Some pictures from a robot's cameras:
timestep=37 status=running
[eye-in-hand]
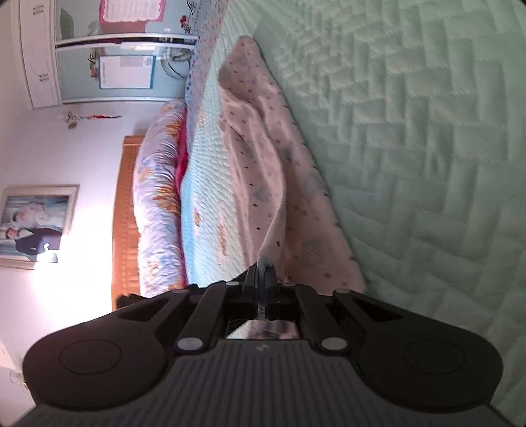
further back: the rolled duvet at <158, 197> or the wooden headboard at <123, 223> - The wooden headboard
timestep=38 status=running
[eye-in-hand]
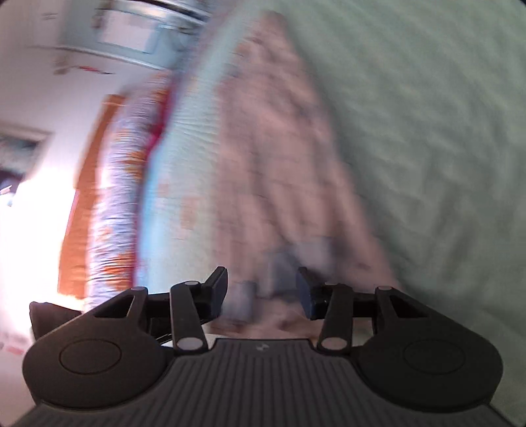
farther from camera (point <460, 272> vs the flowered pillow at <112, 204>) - The flowered pillow at <112, 204>
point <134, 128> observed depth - 113.3 cm
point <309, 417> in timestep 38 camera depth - 3.7 cm
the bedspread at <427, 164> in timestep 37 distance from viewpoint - 10.4 cm
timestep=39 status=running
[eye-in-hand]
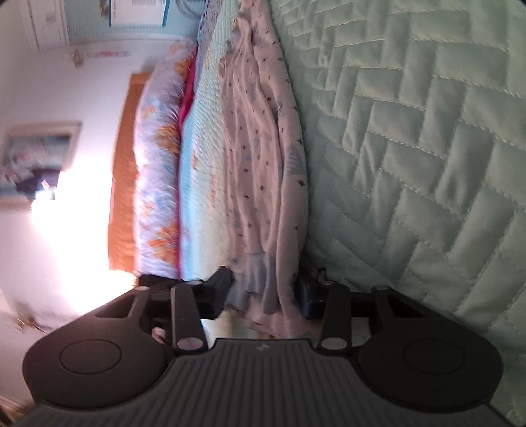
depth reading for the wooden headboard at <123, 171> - 143.8 cm
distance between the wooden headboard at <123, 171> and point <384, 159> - 169.1 cm
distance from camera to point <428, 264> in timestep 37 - 10.4 cm
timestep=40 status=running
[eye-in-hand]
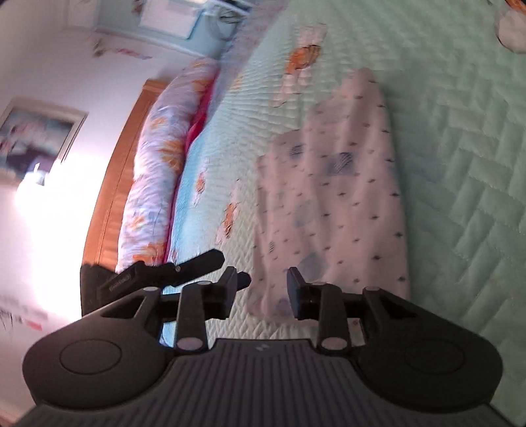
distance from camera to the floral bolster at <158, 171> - 109.0 cm
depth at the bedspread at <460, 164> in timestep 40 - 11.9 cm
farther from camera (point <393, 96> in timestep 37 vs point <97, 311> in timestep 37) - Point <97, 311> in timestep 37
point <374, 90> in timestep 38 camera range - 14.4 cm
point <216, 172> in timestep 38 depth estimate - 38.4 cm
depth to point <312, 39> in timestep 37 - 19.1 cm
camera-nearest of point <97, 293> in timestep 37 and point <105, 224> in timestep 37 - Point <97, 293> in timestep 37
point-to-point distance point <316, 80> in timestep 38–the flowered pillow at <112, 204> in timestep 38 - 109.8 cm
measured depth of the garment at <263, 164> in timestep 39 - 20.2 cm
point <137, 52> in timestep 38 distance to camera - 189.9 cm
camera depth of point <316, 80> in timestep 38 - 19.8 cm
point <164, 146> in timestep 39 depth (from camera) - 113.9 cm
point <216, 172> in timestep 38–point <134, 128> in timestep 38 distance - 105.1 cm
